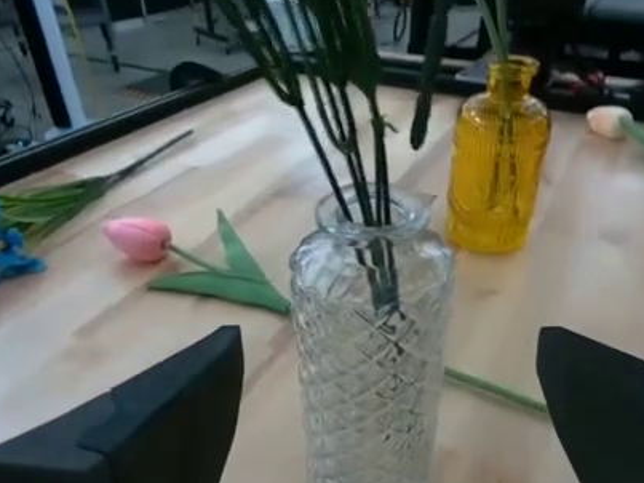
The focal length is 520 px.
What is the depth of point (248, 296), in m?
0.331
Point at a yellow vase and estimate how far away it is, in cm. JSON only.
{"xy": [496, 154], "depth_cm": 34.3}
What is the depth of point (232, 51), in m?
4.474
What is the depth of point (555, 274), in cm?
35.5
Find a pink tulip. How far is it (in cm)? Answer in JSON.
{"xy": [135, 237], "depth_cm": 35.8}
